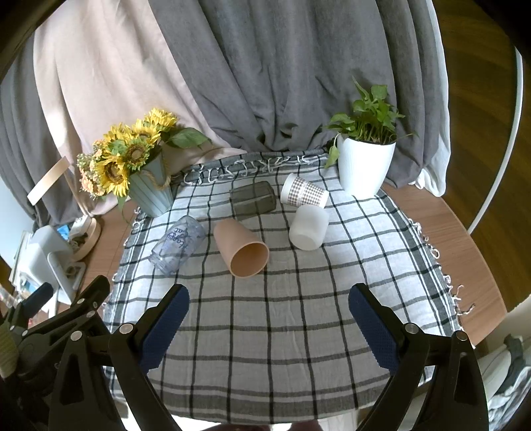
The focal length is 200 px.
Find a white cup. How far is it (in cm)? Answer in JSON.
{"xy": [310, 222], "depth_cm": 35.4}
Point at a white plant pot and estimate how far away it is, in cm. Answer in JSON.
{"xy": [364, 163], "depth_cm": 38.8}
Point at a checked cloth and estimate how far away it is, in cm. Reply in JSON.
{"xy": [273, 346], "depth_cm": 26.8}
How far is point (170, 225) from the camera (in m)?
0.48
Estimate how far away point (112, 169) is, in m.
0.33
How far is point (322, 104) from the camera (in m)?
0.47
